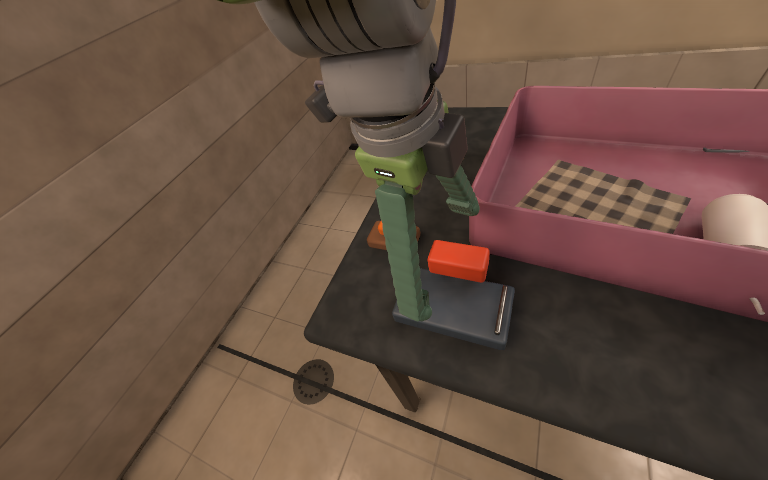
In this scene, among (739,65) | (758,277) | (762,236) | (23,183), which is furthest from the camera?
(739,65)

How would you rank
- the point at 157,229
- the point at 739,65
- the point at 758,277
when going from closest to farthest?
the point at 758,277, the point at 157,229, the point at 739,65

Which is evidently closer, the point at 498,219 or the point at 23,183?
the point at 498,219

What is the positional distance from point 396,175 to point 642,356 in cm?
44.5

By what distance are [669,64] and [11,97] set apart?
229.0 cm

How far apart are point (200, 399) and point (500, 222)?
4.901 ft

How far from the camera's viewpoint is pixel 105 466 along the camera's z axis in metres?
1.134

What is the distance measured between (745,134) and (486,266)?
573 millimetres

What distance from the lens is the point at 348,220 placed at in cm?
189.2

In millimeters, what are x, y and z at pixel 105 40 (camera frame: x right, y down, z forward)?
(-845, -605, 950)

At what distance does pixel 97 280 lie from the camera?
1025 mm

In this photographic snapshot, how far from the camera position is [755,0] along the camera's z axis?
115.0 cm

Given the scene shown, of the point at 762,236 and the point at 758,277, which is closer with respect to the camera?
the point at 758,277

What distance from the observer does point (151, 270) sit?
3.855 feet

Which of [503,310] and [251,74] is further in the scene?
[251,74]

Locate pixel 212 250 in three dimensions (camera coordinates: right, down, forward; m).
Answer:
(-0.767, 0.047, 1.400)

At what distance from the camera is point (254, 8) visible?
1405mm

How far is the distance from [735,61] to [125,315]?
2561mm

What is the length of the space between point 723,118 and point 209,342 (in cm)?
182.8

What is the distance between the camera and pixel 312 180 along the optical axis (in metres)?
1.980

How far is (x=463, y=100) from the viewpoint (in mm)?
1804

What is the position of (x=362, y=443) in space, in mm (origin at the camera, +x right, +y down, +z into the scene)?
(-78, 735, 1131)

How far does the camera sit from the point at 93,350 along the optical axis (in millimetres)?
1045
